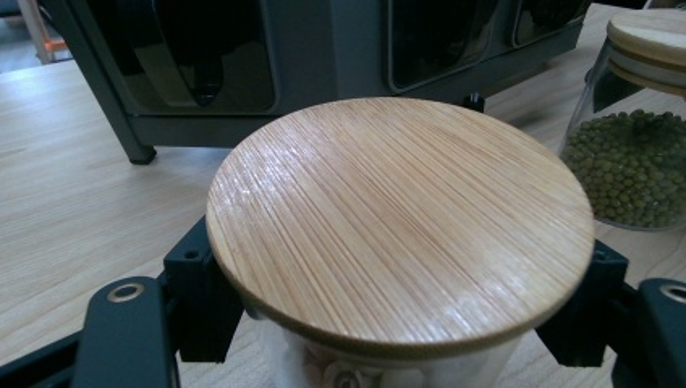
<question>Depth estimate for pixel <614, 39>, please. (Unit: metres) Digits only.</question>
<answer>0.154</answer>
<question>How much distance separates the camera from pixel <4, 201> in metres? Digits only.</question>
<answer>0.212</answer>
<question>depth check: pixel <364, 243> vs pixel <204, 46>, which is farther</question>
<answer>pixel <204, 46></answer>
